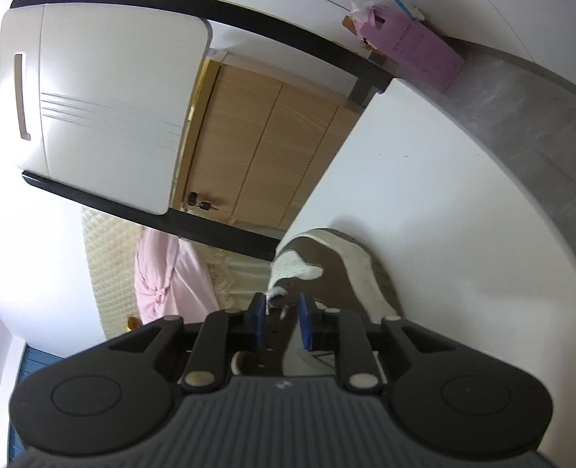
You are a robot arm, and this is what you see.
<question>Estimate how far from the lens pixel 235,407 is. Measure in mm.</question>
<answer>47 mm, roughly.</answer>
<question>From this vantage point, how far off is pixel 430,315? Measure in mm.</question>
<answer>It's roughly 155 mm from the lens.</answer>
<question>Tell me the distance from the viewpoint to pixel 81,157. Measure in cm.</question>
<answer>About 31.2 cm.</answer>
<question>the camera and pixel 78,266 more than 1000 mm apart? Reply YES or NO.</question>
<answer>YES</answer>
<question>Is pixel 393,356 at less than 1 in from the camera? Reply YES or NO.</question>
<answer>NO</answer>
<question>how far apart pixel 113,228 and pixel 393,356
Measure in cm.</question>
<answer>I get 130.0 cm.</answer>
